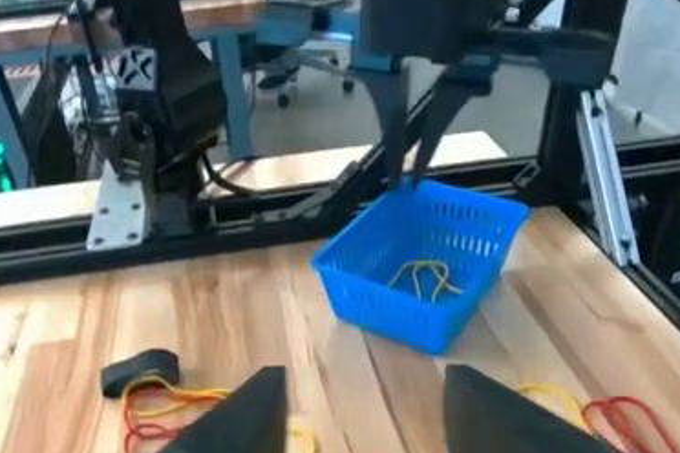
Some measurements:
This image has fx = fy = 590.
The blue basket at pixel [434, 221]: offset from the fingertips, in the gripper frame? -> right by 89 mm / down by 64 mm / forward by 412 mm
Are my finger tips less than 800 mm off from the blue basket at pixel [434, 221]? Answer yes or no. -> yes
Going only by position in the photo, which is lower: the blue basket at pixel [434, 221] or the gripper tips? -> the gripper tips
